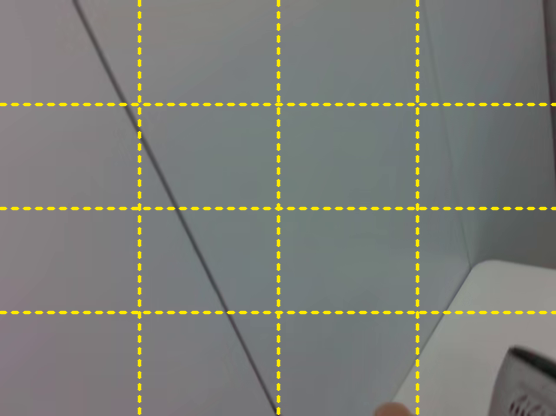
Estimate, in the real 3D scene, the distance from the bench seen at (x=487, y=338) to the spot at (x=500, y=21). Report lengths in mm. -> roughly 434 mm
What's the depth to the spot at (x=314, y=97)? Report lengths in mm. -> roughly 461 mm
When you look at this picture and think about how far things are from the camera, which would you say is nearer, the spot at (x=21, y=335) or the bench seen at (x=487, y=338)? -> the spot at (x=21, y=335)
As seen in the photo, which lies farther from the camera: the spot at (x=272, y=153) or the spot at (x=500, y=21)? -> the spot at (x=500, y=21)
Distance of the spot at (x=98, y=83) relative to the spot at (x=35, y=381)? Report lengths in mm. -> roughly 177 mm
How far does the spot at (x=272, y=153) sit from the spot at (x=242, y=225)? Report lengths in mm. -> roughly 65 mm
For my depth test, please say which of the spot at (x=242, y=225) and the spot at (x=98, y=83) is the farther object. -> the spot at (x=242, y=225)
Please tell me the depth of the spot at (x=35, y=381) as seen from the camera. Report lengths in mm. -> roughly 305 mm
